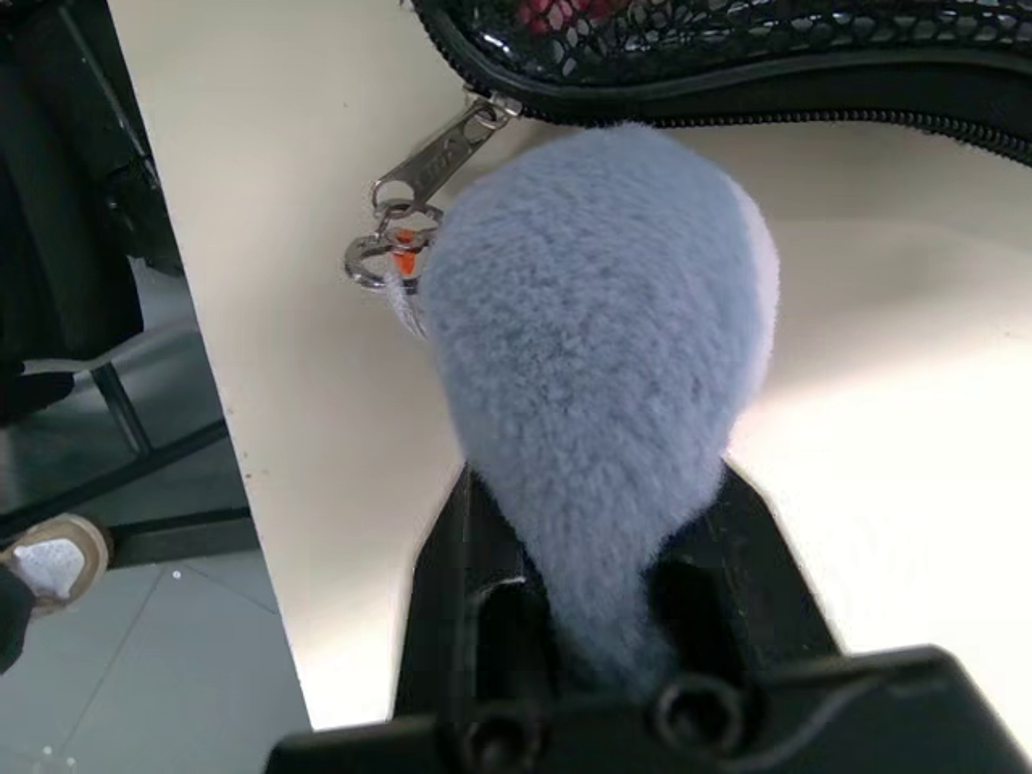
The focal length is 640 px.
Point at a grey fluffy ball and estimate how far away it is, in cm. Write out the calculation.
Pixel: (597, 321)
Endpoints: (431, 346), (727, 439)
Apparent span = √((727 − 431)² + (439 − 346)²) = 310 px
Real span ≈ 3.2 cm
Depth = focal length × real span / apparent span = 640 × 3.2 / 310 = 6.6 cm
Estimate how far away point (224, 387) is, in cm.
14.9
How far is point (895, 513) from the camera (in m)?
0.151
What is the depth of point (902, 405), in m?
0.147
